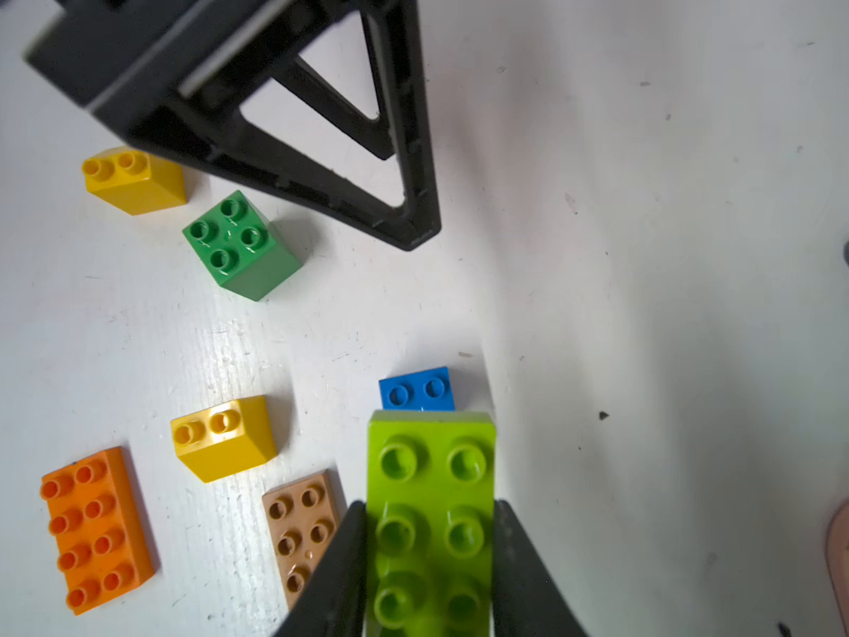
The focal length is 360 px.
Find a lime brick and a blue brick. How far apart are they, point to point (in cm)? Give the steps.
Lime brick: pixel (430, 458), depth ≈ 8.2 cm
Blue brick: pixel (417, 388), depth ≈ 17.2 cm
Offset across the image ≈ 0.5 cm
Depth offset = 17.2 - 8.2 = 9.0 cm
Distance = √(offset across the image² + depth offset²) = √(0.5² + 9.0²) = 9.0 cm
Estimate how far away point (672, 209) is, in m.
0.215
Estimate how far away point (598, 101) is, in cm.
22.3
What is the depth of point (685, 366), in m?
0.203
